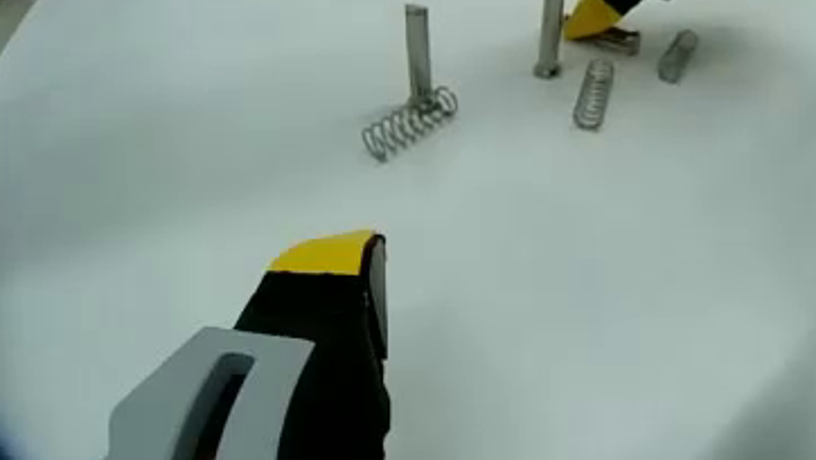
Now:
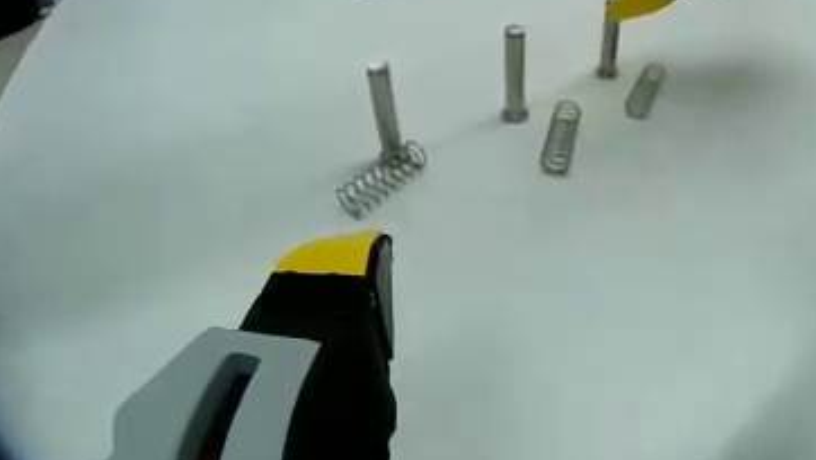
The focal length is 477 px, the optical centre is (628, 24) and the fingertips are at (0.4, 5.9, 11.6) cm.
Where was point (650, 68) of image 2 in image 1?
[683, 35]
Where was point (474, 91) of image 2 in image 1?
[506, 45]
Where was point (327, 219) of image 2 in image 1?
[348, 167]
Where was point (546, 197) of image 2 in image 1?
[576, 155]
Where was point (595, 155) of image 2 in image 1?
[626, 116]
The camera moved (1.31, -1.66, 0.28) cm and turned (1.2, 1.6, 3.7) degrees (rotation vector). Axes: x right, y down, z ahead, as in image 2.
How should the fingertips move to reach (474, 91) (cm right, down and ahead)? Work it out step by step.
In image 1: (506, 45)
Lens distortion: small
Corrected for the turn = (506, 45) rotated by (-1.2, -1.6, -3.7) degrees = (493, 64)
Shift in y = 64 - 91 = -27 px
Pixels from centre = 64 - 24 = 40 px
Depth = (focal length * move down - pixels from centre * move ahead) / shift = (477 * (-1.66) - 40 * 0.28) / (-27) = (-791.82 - 11.2) / (-27) = -803.02 / (-27) = 29.7 cm
Right of the camera: about -10.0 cm
Down from the camera: about 4.4 cm
From the fingertips = (right, down, depth) - fingertips = (-10.0, 4.4, 29.7) - (0.4, 5.9, 11.6) = (-10.4, -1.5, 18.1) cm
Would closing now pinch that exact spot? no
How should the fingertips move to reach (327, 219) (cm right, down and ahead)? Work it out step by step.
In image 1: (348, 167)
Lens distortion: too large to triangulate
Estimated depth: about 17.8 cm
Right of the camera: about -14.1 cm
Down from the camera: about 9.2 cm
From the fingertips = (right, down, depth) - fingertips = (-14.1, 9.2, 17.8) - (0.4, 5.9, 11.6) = (-14.5, 3.3, 6.2) cm
Would closing now pinch that exact spot? no
